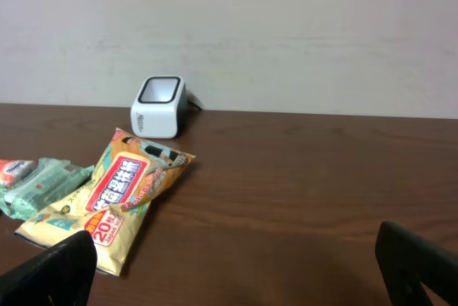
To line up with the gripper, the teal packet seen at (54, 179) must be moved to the right in this image.
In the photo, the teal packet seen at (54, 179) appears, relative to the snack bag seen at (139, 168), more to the left.
